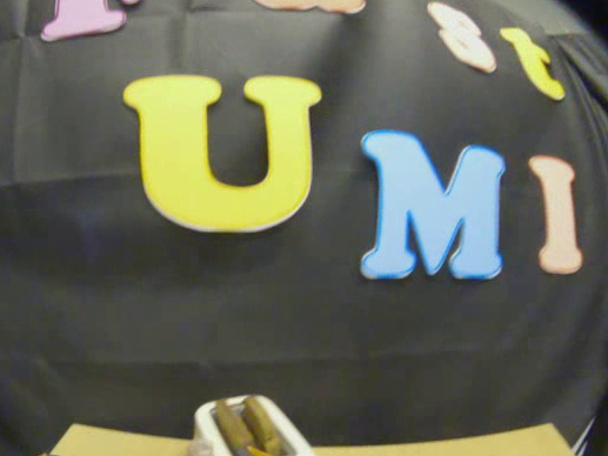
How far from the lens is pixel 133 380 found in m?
0.64

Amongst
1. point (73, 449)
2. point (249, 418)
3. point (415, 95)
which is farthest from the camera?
point (415, 95)

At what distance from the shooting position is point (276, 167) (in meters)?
0.69

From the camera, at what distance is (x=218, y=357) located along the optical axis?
0.68 meters

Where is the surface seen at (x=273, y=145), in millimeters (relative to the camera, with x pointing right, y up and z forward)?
(-46, 172, 685)

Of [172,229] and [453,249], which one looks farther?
[453,249]

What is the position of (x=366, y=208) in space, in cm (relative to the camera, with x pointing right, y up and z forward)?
(12.5, 4.5, 73.5)

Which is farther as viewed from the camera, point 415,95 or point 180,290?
point 415,95

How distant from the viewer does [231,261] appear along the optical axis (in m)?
0.68

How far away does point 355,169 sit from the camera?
0.73 metres

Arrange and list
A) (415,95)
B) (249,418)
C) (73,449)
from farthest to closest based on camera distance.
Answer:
1. (415,95)
2. (73,449)
3. (249,418)

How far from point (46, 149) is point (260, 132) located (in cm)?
40.8

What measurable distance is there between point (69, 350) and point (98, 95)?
594 millimetres

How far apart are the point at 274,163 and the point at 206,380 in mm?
499

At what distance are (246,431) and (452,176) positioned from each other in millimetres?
687

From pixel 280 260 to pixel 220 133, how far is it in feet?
0.94

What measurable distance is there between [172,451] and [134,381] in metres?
0.20

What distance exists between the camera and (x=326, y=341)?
73.3 centimetres

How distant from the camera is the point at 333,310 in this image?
0.73 metres

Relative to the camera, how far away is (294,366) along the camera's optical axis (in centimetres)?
72.2

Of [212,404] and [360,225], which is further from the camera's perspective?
[360,225]

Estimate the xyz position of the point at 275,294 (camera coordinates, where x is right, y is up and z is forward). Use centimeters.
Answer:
(-5.2, -14.1, 70.1)

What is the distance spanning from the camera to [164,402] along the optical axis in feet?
2.17
